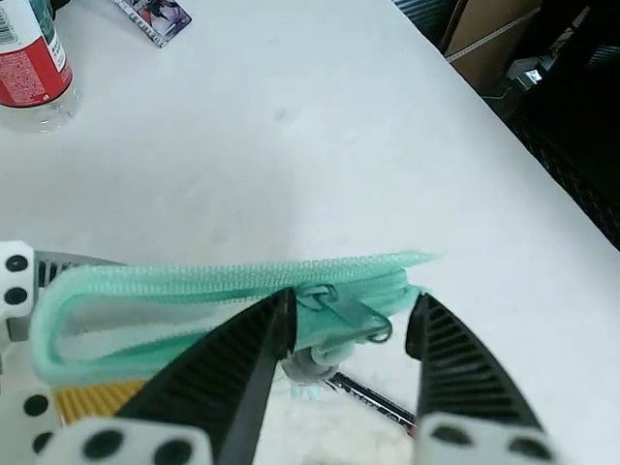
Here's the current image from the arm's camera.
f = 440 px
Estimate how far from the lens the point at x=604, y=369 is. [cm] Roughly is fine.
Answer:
38 cm or so.
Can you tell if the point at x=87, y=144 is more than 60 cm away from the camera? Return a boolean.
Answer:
False
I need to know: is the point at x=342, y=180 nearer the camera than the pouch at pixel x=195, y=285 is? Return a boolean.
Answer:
False
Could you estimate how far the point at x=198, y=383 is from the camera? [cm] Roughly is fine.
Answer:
Somewhere near 9 cm.
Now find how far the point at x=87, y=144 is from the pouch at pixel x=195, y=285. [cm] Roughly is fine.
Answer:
It comes to 26 cm.
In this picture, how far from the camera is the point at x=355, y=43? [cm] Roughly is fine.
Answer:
44 cm from the camera.
